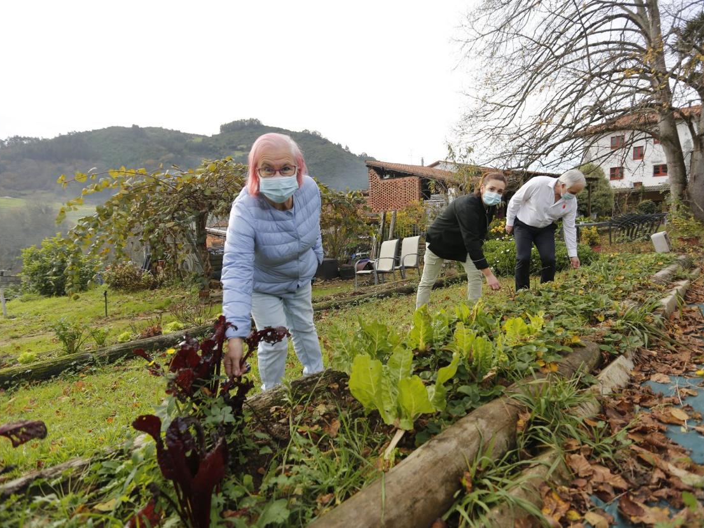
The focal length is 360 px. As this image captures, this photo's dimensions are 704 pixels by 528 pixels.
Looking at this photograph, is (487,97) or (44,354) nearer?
(44,354)

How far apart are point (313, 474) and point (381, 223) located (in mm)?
12322

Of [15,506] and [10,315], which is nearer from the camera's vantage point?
[15,506]

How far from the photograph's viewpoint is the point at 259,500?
1231mm

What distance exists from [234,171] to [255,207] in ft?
18.3

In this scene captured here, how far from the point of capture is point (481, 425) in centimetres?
153

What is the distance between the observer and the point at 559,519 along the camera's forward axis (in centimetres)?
127

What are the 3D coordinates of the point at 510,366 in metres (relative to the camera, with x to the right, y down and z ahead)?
(0.88, 0.56, 2.00)

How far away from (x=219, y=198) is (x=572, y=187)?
6030 mm

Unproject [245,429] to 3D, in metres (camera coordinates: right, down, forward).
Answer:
(-0.47, 0.72, 1.60)

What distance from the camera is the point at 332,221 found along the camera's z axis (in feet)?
31.5

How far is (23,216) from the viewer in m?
27.6

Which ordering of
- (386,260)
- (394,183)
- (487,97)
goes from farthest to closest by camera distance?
(394,183), (487,97), (386,260)

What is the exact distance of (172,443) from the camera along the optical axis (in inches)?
42.0

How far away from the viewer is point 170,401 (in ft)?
4.20

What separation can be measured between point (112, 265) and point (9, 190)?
175 ft

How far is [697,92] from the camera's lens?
9.16 meters

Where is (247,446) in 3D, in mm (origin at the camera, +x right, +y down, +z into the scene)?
(-434, 758, 1514)

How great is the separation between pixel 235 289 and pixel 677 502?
2.02 metres

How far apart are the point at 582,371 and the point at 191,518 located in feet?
6.96

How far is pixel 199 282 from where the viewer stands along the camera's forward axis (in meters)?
7.57

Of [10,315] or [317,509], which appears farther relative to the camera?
[10,315]

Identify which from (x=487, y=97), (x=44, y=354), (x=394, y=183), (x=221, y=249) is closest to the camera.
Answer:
(x=44, y=354)
